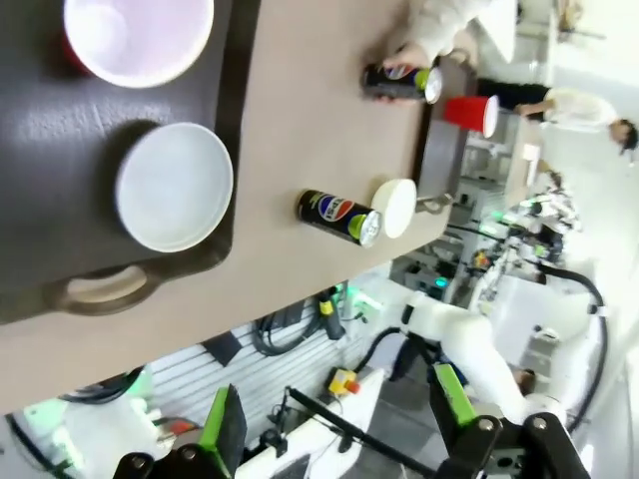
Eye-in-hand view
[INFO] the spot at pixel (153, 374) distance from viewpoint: 505 millimeters
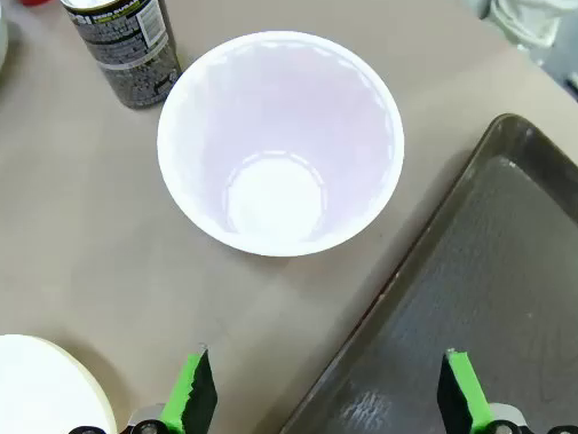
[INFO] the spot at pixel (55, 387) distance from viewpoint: 165 millimeters
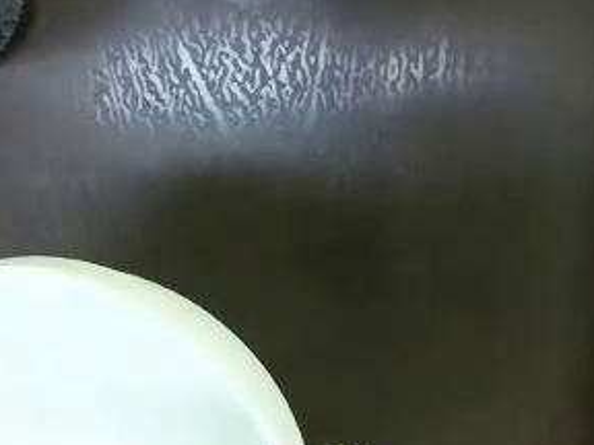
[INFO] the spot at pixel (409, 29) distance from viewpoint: 222 millimeters
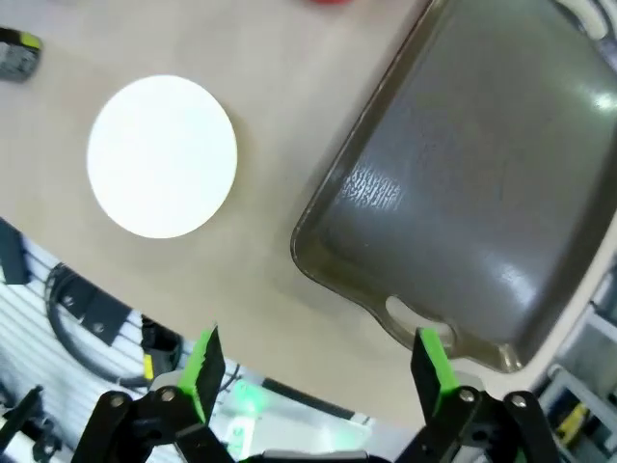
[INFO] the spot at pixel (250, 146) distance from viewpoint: 244 millimeters
